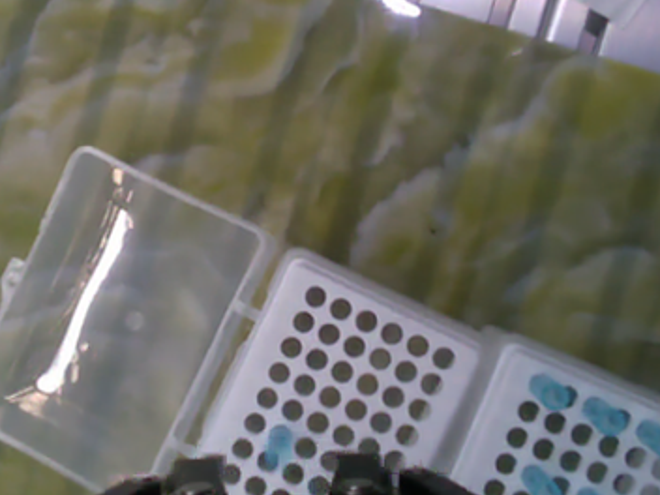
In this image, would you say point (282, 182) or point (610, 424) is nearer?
point (610, 424)

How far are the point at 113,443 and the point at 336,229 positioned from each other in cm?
13.6

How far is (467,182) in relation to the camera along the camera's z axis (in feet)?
1.214

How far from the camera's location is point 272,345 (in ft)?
1.044

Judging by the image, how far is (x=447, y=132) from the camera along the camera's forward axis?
0.369 metres

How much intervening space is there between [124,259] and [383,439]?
0.138m

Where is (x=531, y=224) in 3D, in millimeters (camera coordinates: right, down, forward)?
(87, -10, 371)

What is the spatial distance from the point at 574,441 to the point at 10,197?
0.253 metres

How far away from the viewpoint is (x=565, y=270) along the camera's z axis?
0.371 meters

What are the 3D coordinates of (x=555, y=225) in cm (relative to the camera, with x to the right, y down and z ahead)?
(9.7, -0.9, 37.1)

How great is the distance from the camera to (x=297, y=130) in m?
0.368

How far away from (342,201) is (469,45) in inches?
3.41

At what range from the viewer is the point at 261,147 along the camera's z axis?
1.208 feet

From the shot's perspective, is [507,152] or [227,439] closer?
[227,439]

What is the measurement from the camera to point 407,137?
36.9 cm

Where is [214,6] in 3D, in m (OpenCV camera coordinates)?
(-0.050, -0.105, 0.366)

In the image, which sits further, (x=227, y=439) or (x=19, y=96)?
(x=19, y=96)

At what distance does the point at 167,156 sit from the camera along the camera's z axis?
0.368 metres

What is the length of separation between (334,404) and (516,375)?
6.8cm

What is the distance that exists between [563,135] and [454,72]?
0.178 feet

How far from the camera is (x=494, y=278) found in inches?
14.62
